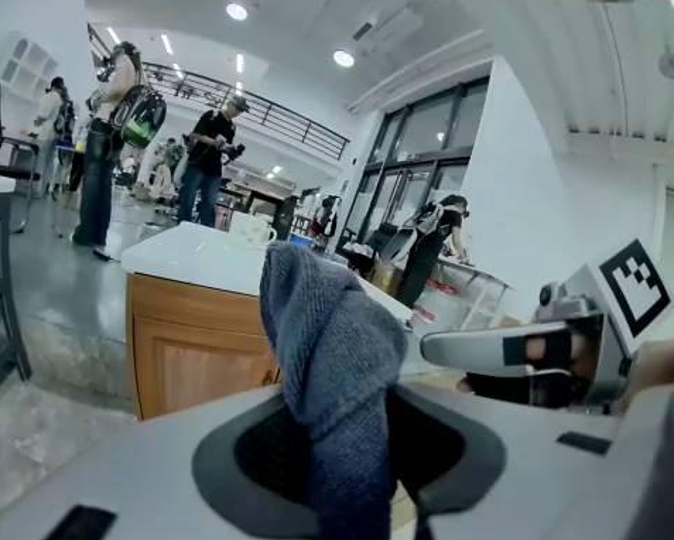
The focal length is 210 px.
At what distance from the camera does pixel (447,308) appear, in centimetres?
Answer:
177.7
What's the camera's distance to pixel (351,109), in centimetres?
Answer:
535.2
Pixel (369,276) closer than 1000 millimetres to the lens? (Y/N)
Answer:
N
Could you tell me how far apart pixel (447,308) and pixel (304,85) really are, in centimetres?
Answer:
642.2
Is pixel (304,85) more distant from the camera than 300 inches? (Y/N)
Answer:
N
